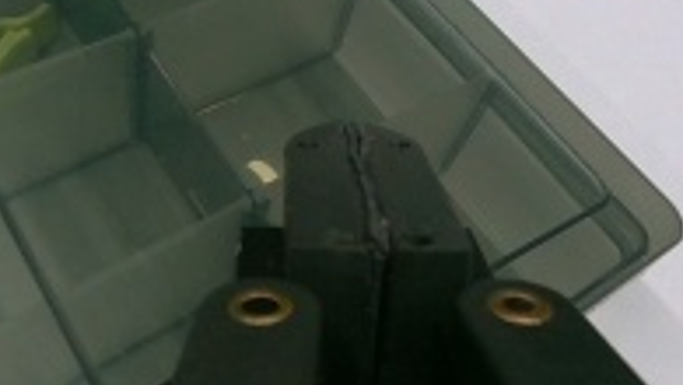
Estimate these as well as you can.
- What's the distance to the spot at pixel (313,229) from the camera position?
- 8.3cm
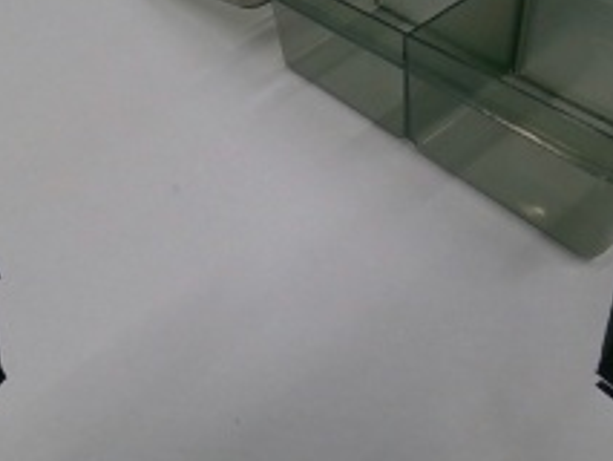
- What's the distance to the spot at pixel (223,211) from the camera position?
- 19.3cm
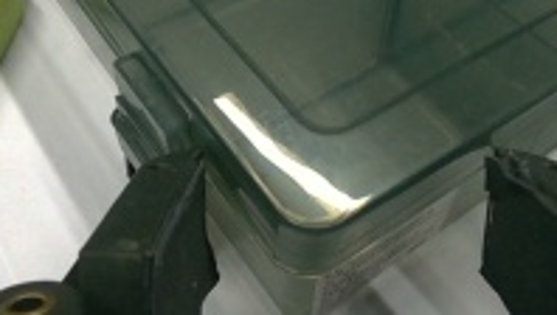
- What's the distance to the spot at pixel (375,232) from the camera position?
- 8.3cm
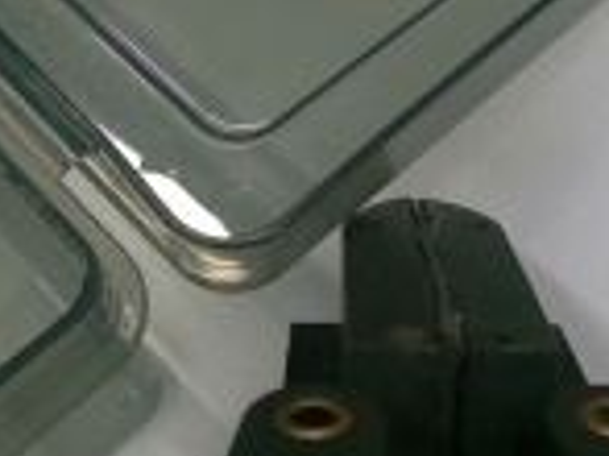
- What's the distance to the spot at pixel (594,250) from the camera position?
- 11.6cm
